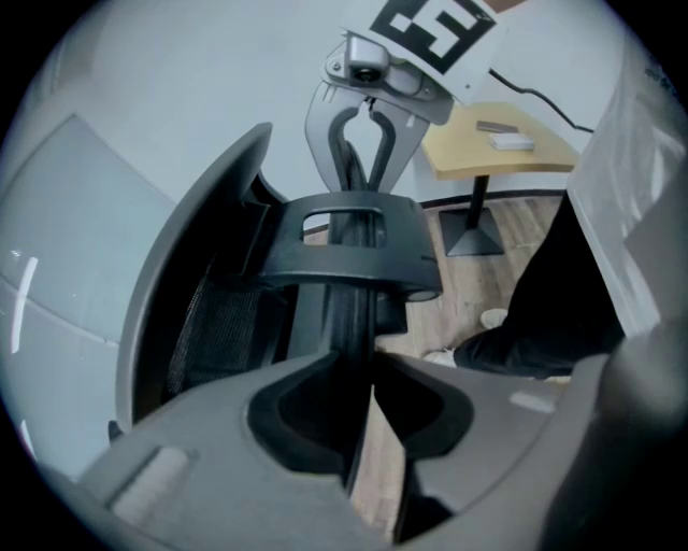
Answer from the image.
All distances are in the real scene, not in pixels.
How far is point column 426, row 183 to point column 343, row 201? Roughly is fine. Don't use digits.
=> Forty-three inches.
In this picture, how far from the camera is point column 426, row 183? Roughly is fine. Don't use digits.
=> Thirty-six inches.
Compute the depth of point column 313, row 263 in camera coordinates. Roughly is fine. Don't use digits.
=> Four inches.
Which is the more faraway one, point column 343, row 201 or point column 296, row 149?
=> Point column 296, row 149.
